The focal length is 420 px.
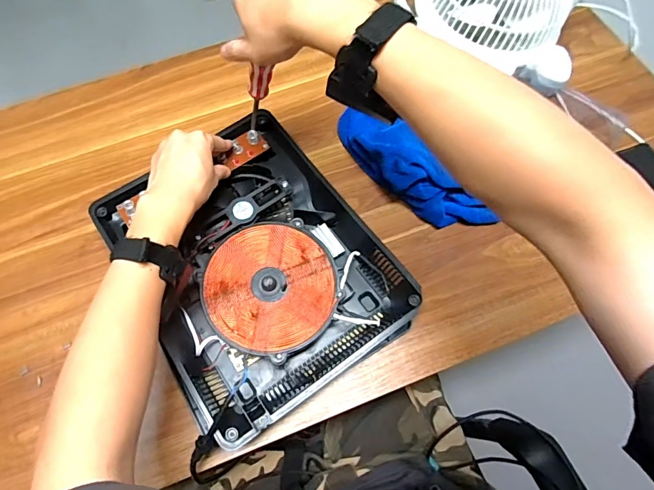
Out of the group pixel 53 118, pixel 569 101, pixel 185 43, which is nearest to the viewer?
pixel 53 118

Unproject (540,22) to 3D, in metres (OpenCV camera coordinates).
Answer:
(0.305, -0.320, 0.643)

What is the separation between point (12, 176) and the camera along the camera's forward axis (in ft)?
1.875

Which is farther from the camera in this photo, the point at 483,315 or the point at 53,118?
the point at 53,118

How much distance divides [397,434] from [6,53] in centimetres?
220.5

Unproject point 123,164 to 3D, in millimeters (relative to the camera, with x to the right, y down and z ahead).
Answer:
(-301, -118, 597)

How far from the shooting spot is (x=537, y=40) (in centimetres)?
66.5

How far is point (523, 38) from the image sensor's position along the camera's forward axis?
65.1 cm

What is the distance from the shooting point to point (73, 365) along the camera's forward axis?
30.5cm

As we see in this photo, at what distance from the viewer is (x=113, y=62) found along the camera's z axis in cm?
196.1

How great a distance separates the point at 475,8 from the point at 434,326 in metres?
0.448

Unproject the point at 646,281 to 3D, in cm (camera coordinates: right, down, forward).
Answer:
(17.9, 2.1, 25.9)

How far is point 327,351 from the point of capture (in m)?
0.496

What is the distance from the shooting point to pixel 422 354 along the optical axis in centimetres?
52.4

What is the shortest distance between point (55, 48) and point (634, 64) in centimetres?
217.7

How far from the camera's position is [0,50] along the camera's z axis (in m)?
1.736

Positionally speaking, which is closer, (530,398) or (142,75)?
(142,75)

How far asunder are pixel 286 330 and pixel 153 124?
0.395m

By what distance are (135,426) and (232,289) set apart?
194mm

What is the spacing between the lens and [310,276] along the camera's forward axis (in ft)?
1.612

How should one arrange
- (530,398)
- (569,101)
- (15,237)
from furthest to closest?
(530,398) → (569,101) → (15,237)

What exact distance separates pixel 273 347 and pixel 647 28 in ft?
4.005

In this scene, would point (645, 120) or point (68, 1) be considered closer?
point (645, 120)
